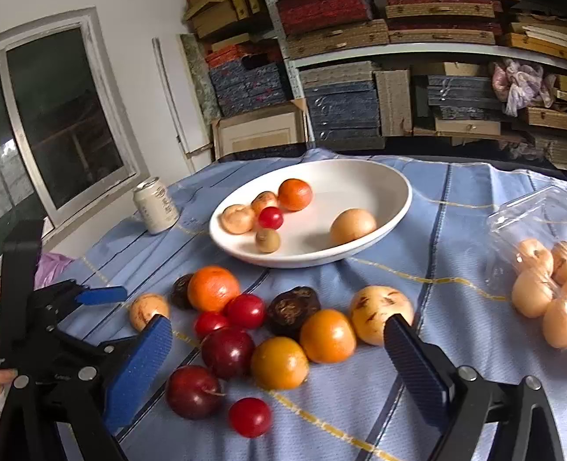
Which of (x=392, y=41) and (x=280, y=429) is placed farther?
(x=392, y=41)

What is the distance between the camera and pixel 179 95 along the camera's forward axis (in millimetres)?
1445

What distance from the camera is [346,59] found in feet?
3.844

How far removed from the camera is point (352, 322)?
0.563 ft

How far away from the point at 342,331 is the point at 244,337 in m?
0.069

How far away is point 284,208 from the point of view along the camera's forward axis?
379 millimetres

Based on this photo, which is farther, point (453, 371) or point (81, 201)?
point (81, 201)

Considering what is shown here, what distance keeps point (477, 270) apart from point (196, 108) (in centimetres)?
177.7

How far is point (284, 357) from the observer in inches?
6.11

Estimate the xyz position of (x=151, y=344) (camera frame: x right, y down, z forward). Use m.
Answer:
(-0.052, 0.045, 0.090)

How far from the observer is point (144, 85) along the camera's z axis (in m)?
1.251

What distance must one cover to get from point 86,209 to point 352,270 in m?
1.383

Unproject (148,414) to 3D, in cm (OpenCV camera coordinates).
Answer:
(-10.8, 14.6, 15.7)

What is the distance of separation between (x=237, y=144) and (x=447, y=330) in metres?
1.607

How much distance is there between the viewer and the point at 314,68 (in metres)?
1.271

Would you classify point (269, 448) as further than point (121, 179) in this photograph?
No

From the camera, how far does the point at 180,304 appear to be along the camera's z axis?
10.10 inches
